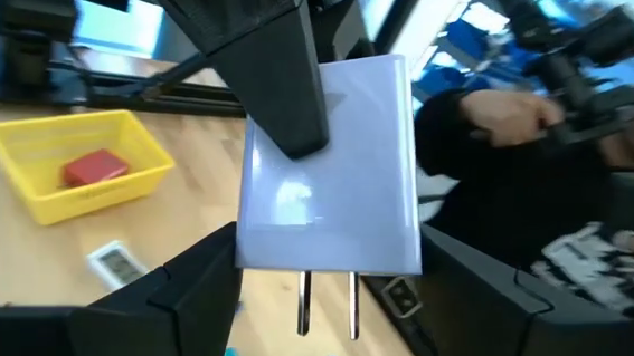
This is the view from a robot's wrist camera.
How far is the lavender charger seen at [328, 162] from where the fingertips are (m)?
0.029 metres
